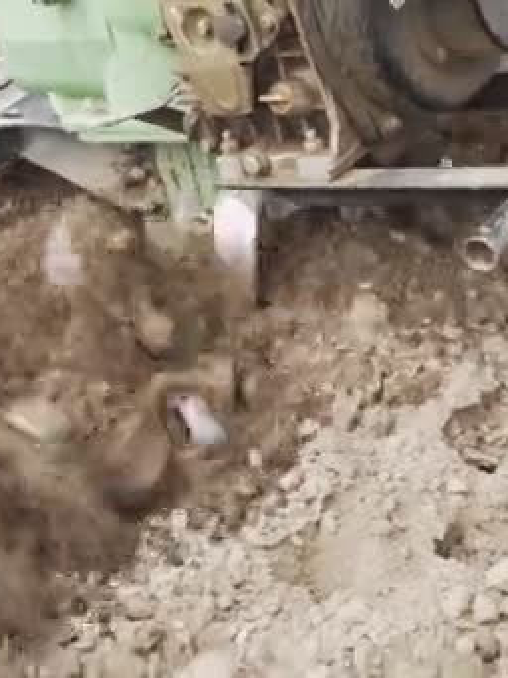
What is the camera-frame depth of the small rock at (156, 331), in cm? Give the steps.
Edge pixels: (151, 302), (151, 354)
True span across the line of sight: about 8.3 cm
Apparent span = 354 - 302 = 52 px
Focal length: about 1920 px
Depth = focal length * true span / apparent span = 1920 * 8.3 / 52 = 306.5 cm
